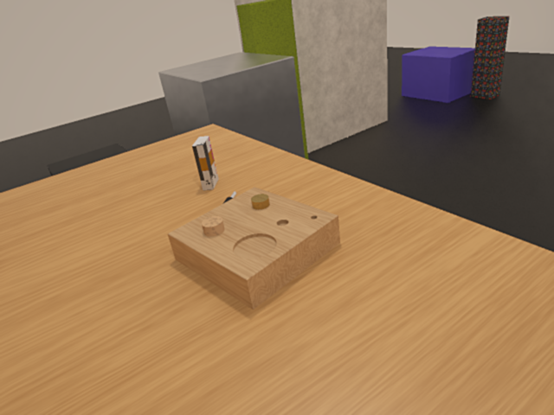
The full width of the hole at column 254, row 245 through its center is 3.5 centimeters.
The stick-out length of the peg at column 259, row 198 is 0.8 centimeters.
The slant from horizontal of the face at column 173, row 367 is 0°.
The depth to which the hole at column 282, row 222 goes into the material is 0.4 centimeters.
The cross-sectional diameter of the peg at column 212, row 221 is 1.8 centimeters.
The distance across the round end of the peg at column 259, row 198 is 1.6 centimeters.
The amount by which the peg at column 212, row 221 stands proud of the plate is 0.9 centimeters.
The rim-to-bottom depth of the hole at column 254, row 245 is 0.3 centimeters.
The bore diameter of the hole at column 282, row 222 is 1.0 centimeters.
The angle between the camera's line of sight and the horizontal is 29°.
